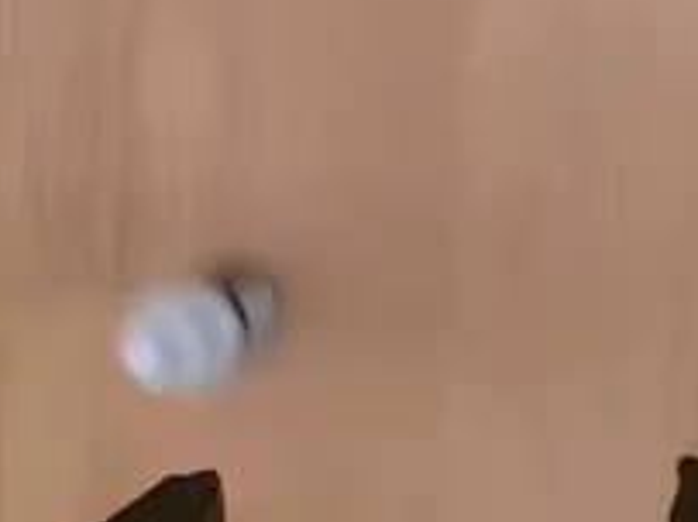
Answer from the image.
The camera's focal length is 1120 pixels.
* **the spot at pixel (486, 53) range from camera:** 200 millimeters
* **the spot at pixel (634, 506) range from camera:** 203 millimeters
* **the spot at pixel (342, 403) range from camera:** 213 millimeters
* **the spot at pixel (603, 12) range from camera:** 195 millimeters
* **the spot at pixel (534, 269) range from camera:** 203 millimeters
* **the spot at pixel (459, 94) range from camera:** 202 millimeters
